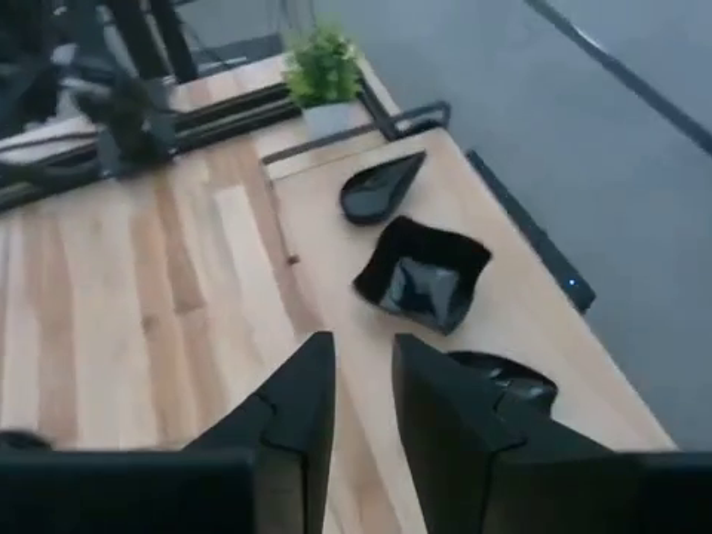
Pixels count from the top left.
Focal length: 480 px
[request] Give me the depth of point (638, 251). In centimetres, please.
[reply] Around 154.4 cm
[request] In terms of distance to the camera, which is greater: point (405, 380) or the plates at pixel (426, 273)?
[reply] The plates at pixel (426, 273)
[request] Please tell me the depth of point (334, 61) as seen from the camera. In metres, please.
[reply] Around 0.693 m
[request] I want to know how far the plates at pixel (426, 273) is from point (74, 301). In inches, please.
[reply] Around 19.8 in
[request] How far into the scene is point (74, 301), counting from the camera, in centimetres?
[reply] Around 63.2 cm
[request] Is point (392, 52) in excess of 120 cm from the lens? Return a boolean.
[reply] True
